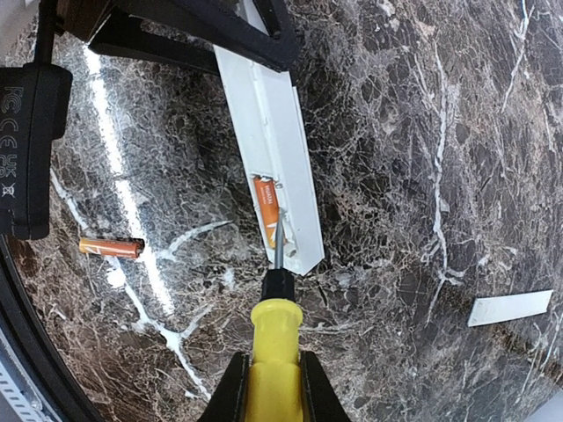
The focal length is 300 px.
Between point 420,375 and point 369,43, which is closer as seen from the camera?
point 369,43

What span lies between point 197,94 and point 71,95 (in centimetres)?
9.1

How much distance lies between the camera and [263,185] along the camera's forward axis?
15.4 centimetres

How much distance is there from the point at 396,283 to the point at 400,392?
125 millimetres

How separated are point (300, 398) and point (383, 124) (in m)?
0.18

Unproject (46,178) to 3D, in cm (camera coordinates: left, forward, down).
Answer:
(6.4, 6.9, -1.0)

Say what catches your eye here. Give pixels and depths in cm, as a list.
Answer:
- thin flat white cover strip (510, 309): 23.5 cm
- yellow-handled screwdriver (276, 347): 8.7 cm

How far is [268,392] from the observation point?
0.07 m

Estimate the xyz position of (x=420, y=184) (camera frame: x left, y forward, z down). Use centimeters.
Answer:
(-10.7, 20.0, -2.0)

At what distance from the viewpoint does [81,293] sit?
0.613ft

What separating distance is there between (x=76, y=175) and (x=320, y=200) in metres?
0.17

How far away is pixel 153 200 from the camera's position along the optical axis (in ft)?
0.60

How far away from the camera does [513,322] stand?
0.24 meters

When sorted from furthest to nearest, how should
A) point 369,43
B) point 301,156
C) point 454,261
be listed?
point 454,261
point 369,43
point 301,156

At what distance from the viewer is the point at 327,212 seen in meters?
0.20

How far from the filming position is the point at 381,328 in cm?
21.9

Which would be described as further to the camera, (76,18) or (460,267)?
(460,267)

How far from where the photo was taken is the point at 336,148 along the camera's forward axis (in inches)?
7.46
